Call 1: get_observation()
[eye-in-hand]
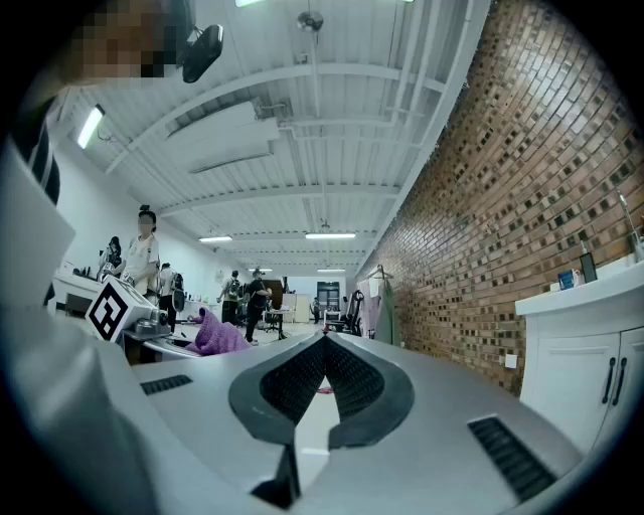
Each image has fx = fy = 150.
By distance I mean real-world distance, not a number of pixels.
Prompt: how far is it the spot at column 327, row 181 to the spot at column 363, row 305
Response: 238 centimetres.

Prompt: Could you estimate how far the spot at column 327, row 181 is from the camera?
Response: 254 centimetres.

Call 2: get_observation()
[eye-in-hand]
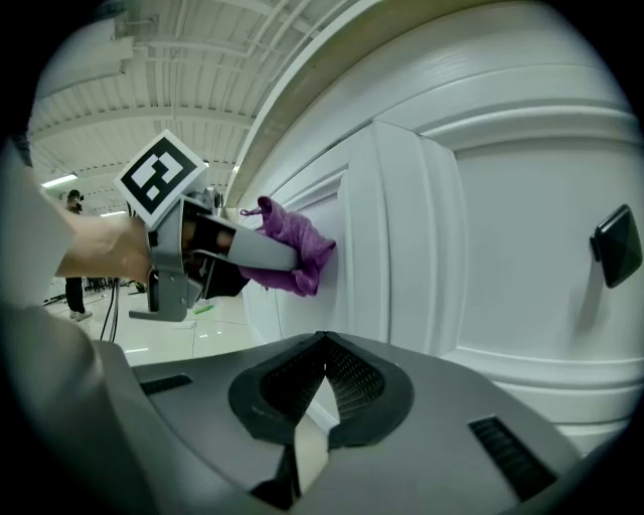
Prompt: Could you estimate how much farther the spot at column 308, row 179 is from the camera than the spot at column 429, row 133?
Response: 10 centimetres.

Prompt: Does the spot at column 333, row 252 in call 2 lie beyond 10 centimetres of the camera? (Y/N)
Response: Y.

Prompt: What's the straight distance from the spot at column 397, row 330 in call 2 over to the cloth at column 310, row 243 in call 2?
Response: 11 centimetres.

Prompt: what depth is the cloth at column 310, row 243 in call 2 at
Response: 15 centimetres.

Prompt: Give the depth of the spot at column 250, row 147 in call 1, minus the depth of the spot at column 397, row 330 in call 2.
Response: 139 centimetres.

